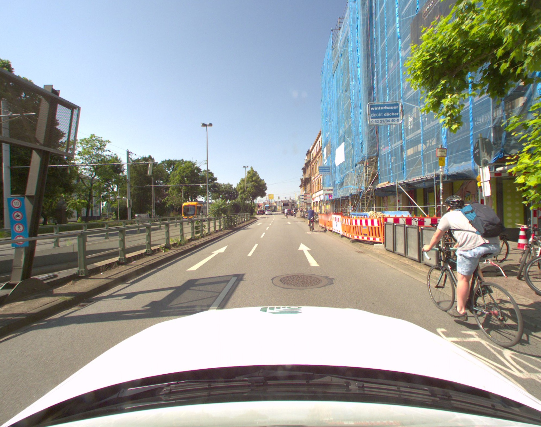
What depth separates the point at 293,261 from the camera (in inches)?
302

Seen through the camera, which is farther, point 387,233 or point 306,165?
point 306,165

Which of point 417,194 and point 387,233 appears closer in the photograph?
point 387,233

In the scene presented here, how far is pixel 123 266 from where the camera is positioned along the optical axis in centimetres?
726

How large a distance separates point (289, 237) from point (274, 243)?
2489 millimetres

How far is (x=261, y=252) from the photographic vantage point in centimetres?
948

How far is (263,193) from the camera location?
74418 millimetres

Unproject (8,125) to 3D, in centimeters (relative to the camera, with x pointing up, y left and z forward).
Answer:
(148, 450, 449)

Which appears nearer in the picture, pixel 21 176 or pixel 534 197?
pixel 534 197

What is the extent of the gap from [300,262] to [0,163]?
89.0 ft

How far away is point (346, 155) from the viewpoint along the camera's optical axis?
2306cm

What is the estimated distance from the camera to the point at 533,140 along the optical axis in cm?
450

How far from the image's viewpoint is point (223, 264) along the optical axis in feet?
24.9

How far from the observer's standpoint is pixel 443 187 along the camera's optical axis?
1239 cm

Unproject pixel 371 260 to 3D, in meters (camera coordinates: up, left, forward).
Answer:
(-1.40, -3.03, 7.59)

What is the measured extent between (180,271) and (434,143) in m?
10.2

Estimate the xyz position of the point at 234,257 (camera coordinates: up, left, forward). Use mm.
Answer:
(-1461, 1187, 8543)

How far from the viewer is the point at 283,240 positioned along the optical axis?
1303 cm

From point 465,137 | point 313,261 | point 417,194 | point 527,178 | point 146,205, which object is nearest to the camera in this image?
point 527,178

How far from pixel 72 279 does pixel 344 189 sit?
21710mm

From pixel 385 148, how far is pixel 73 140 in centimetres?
1410

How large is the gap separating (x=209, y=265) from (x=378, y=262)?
4.90 metres

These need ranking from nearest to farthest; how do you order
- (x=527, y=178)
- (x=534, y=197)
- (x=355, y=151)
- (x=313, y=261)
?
(x=527, y=178)
(x=534, y=197)
(x=313, y=261)
(x=355, y=151)
